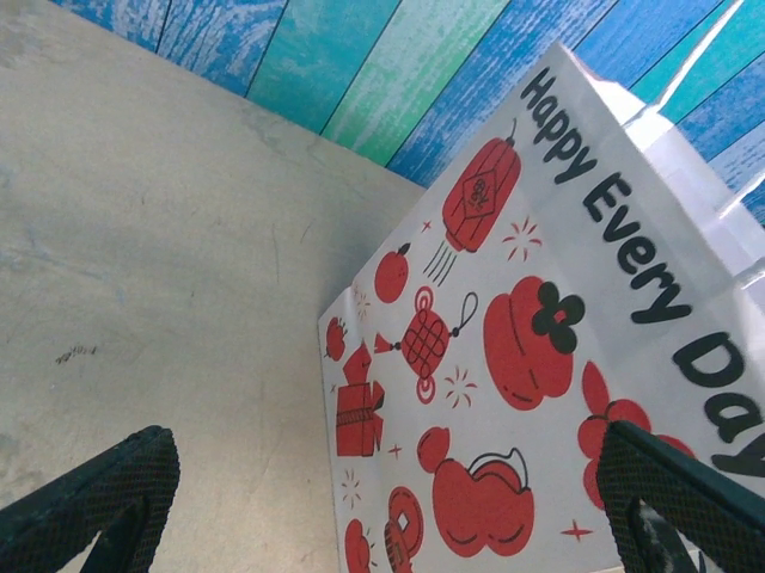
- am I lined up on the bag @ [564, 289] to within 4 cm
- nope
- How far to go forward till I'm level with the bag? Use a full sentence.
- The fingertips would draw level with the bag after a forward move of 9.7 cm.
